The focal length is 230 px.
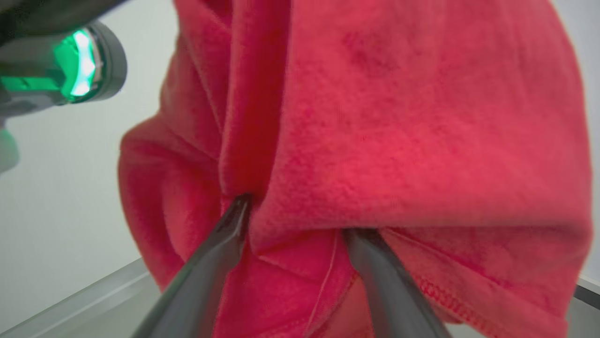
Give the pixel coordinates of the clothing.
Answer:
(399, 118)

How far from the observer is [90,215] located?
38.7 centimetres

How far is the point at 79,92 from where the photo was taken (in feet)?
0.31

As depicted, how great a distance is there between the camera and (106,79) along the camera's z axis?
0.10 metres

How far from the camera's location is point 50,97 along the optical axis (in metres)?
0.09
